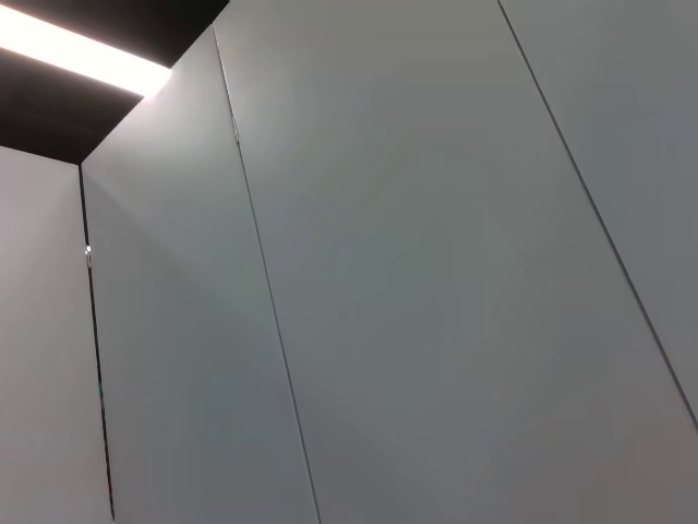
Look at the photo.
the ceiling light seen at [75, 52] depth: 219.8 centimeters
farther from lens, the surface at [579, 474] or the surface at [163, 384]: the surface at [163, 384]
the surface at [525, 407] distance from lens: 57.0 centimeters
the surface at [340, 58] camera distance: 79.9 centimeters
